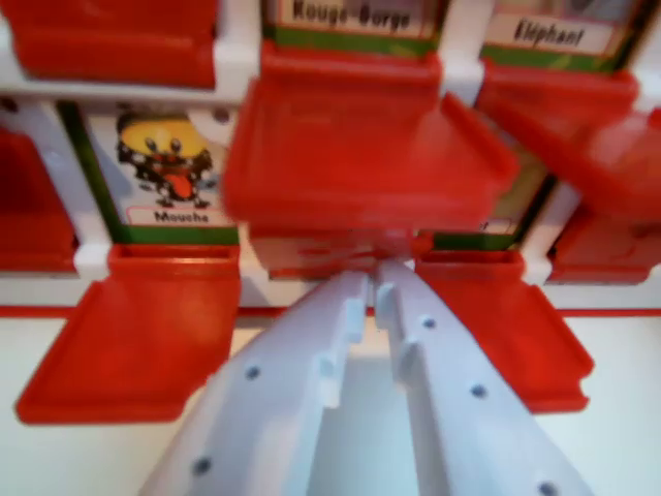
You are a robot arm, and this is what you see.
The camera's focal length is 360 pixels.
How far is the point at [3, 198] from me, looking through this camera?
about 6.0 cm
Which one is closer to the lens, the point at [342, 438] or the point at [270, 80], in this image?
the point at [270, 80]
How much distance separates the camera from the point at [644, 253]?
about 7.7 cm
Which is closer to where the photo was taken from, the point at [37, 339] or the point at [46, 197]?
the point at [46, 197]
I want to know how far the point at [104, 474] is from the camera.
about 8.9 cm
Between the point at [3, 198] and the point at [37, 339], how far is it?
about 4.8 cm
